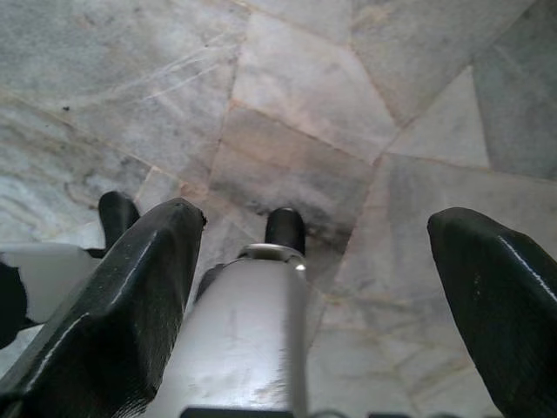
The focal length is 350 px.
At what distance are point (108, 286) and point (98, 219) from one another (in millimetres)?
655

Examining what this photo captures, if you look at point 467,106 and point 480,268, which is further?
point 467,106

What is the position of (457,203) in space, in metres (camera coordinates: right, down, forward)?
(0.313, -0.003, 0.615)

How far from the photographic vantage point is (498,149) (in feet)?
1.98

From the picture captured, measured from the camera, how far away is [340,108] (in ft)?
1.99

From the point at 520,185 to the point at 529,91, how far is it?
0.16 m

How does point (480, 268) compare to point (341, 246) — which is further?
point (341, 246)

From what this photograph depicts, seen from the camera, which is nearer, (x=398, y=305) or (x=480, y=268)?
(x=480, y=268)

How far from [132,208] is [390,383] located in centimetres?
57.4

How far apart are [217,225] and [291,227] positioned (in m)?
0.14

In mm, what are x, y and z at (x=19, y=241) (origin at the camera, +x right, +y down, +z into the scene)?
(-483, 68, 656)

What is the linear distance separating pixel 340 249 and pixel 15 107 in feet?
2.10

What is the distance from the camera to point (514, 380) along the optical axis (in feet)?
0.22

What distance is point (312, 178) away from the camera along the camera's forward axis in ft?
2.04

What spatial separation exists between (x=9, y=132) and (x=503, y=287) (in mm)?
794

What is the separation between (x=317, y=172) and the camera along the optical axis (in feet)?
2.04

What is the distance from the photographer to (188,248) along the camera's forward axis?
0.09m

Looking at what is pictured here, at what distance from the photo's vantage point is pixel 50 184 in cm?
64.4

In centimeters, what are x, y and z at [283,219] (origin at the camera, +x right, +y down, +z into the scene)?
(0.8, 2.4, 60.0)

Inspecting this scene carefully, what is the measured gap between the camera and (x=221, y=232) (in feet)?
2.09

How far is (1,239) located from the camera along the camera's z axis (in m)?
0.66
